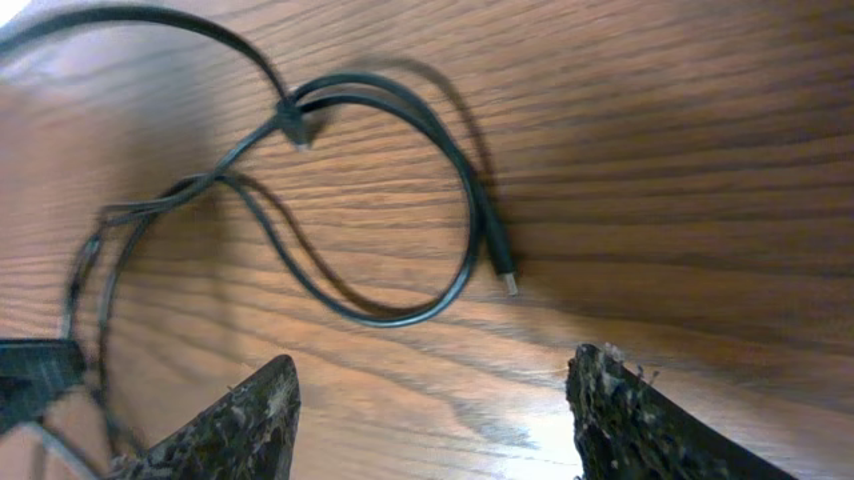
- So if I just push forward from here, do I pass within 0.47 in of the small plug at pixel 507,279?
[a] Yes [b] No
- [b] No
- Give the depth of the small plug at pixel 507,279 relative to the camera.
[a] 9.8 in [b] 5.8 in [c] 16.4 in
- [b] 5.8 in
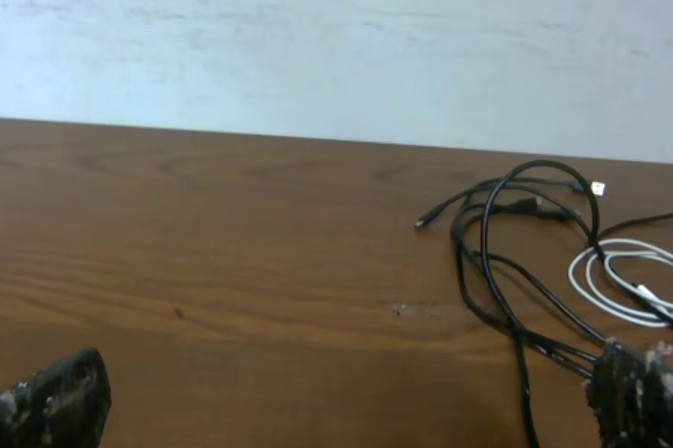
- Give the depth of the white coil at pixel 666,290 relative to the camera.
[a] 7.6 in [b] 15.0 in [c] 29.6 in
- [b] 15.0 in
